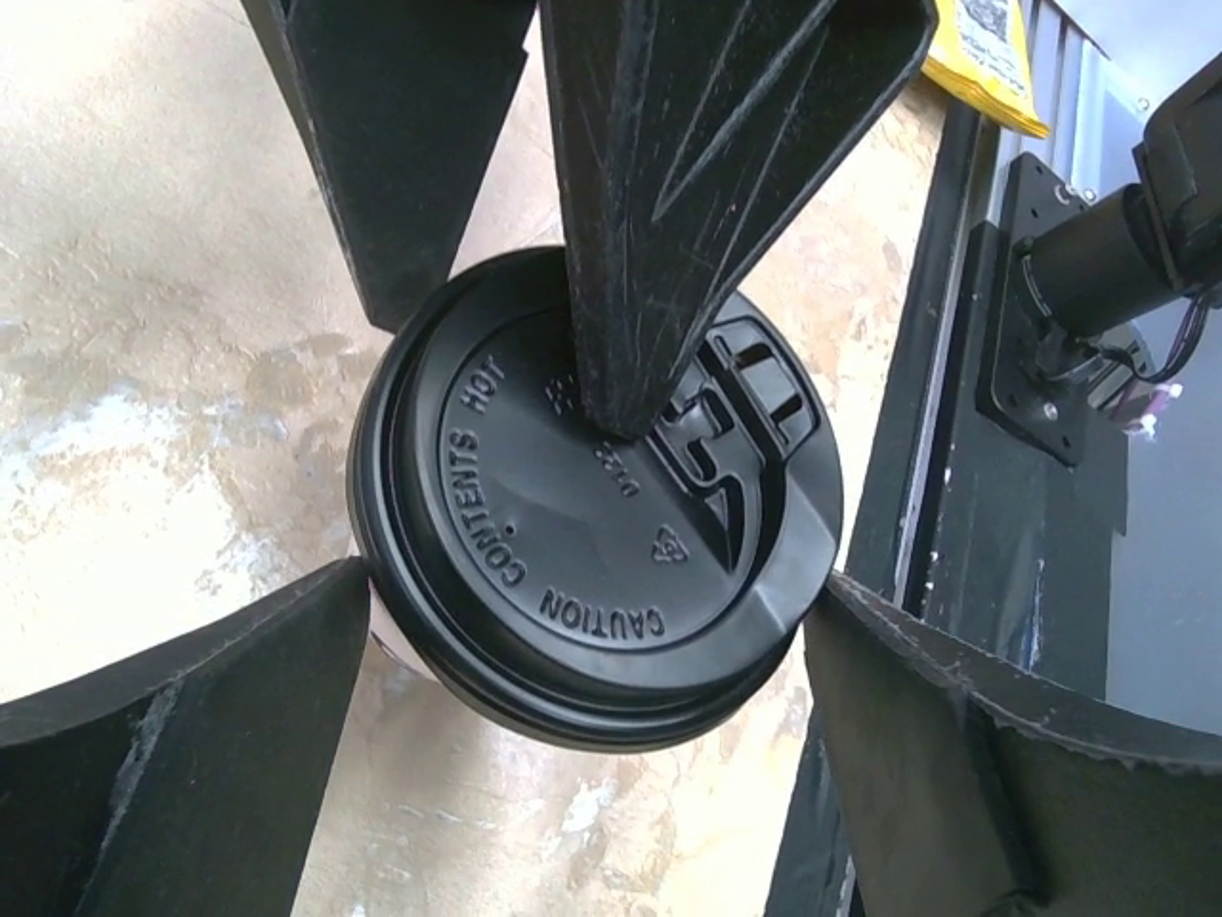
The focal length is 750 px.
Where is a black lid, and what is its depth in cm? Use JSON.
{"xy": [604, 593], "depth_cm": 11.2}
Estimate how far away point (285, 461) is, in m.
0.211
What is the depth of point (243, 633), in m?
0.104
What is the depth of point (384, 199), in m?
0.147
